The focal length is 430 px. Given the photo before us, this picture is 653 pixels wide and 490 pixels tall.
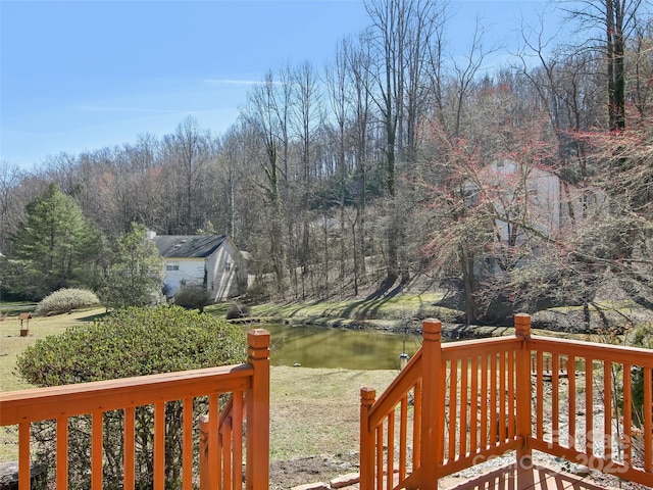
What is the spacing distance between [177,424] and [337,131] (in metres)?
26.1

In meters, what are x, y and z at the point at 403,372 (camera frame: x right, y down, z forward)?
(0.51, 0.84, 2.84)

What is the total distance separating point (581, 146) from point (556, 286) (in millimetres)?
6476

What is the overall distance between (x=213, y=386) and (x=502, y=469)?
241cm

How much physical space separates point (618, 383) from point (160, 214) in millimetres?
36631

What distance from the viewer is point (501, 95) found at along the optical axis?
18.9 metres

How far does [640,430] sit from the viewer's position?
3211 millimetres

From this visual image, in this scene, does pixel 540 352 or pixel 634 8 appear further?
pixel 634 8

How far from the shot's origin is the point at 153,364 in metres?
3.40

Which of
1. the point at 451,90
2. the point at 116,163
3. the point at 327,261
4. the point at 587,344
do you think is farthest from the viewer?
the point at 116,163

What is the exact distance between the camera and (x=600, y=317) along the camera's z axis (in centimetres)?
1122

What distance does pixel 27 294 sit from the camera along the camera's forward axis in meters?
27.3

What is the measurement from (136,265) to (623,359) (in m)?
20.8

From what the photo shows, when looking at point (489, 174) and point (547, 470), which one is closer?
point (547, 470)

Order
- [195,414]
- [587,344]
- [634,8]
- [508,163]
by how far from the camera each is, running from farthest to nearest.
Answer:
[508,163]
[634,8]
[195,414]
[587,344]

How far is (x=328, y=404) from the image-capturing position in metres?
7.18

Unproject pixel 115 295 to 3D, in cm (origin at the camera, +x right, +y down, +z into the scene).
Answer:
(-977, 234, 1998)

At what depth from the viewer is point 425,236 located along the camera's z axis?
16.0m

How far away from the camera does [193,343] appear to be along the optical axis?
147 inches

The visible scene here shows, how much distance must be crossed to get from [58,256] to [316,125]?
1812cm

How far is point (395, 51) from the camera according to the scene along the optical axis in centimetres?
2350

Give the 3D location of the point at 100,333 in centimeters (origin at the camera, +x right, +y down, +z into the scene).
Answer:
(-194, 76, 369)

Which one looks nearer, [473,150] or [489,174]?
[489,174]
